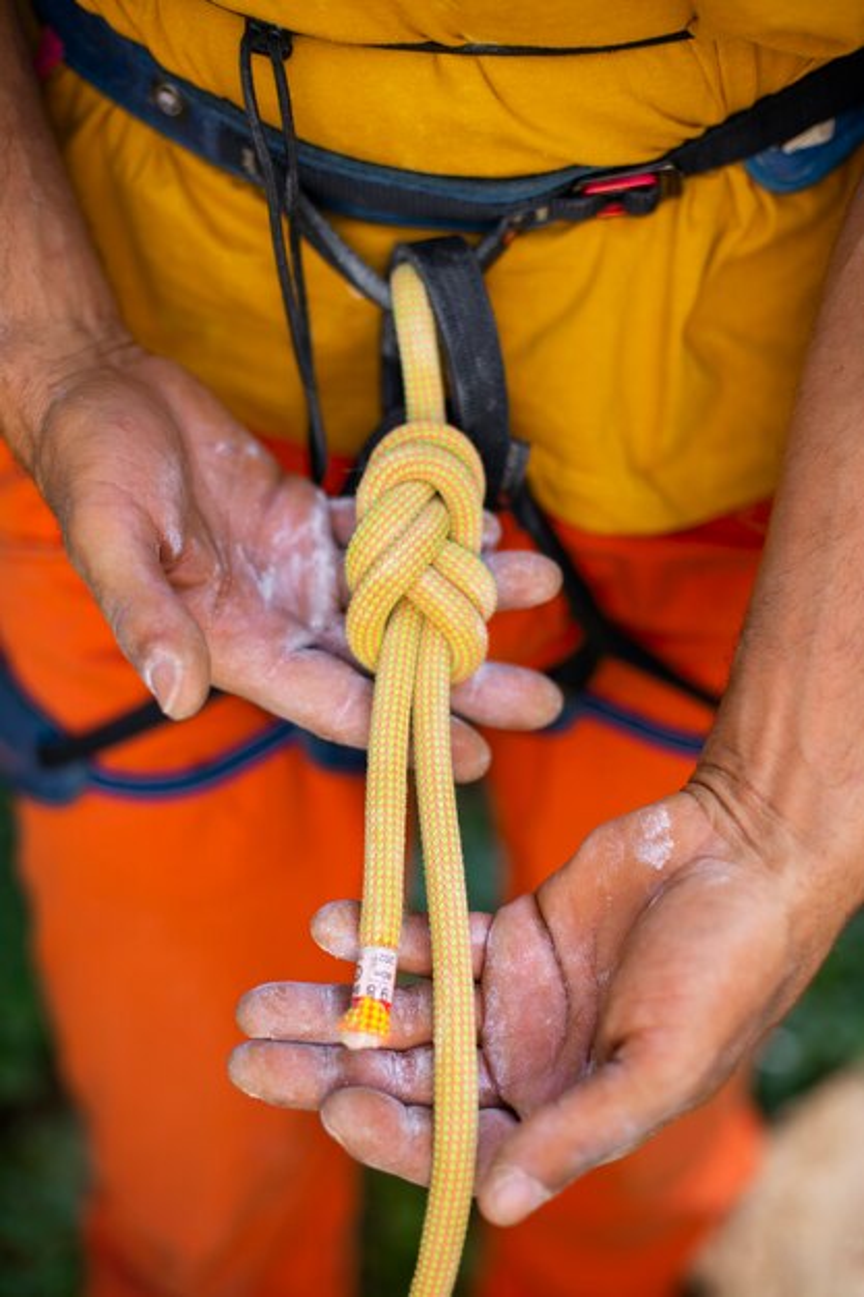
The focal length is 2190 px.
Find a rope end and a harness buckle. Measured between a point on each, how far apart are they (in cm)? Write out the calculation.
Rope end: at (371, 999), depth ≈ 60.1 cm
Harness buckle: at (606, 195), depth ≈ 64.8 cm
Gap across the image ≈ 24.0 cm
Depth gap = 64.8 - 60.1 = 4.7 cm
Straight-line distance = √(gap across the image² + depth gap²) = √(24.0² + 4.7²) = 24.5 cm
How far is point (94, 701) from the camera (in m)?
0.780
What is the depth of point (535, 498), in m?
0.728
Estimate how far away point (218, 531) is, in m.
0.686
